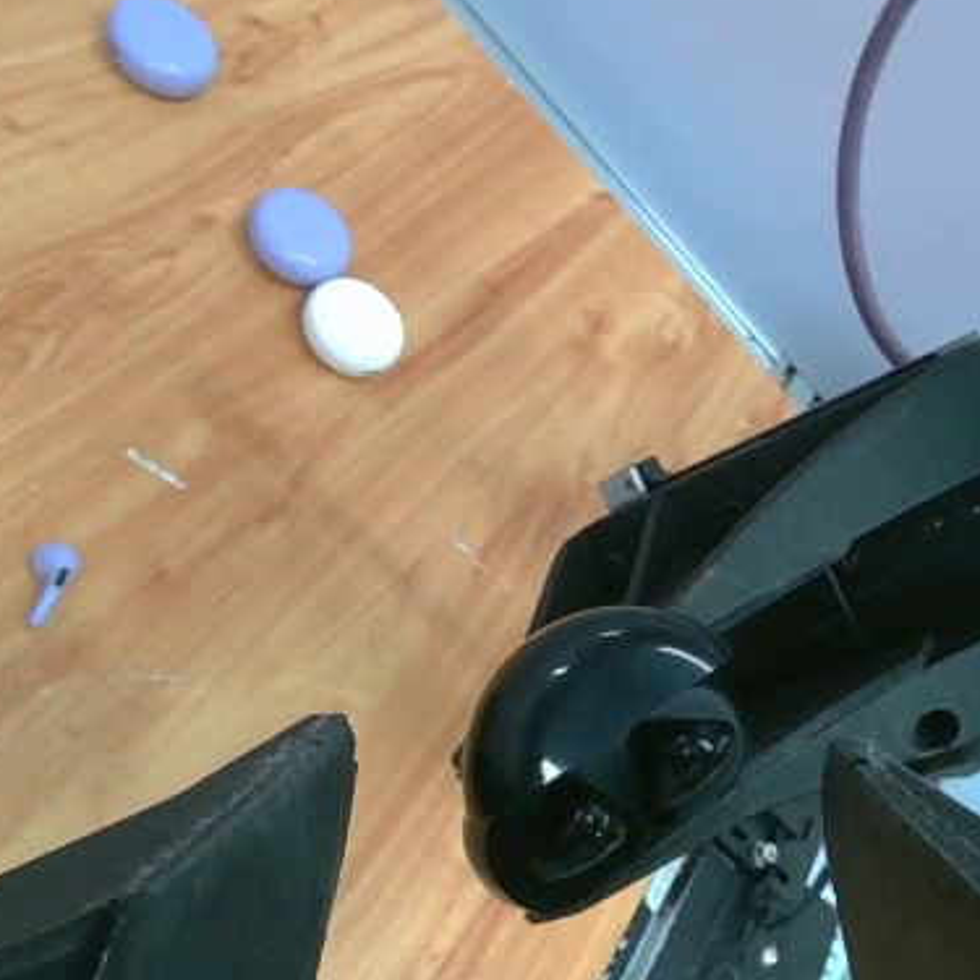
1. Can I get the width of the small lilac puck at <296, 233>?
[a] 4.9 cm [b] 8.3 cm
a
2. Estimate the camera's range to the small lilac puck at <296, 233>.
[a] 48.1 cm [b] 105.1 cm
a
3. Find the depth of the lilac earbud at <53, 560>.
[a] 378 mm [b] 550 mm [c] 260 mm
a
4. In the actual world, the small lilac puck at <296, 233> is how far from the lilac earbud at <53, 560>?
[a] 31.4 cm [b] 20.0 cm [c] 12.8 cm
b
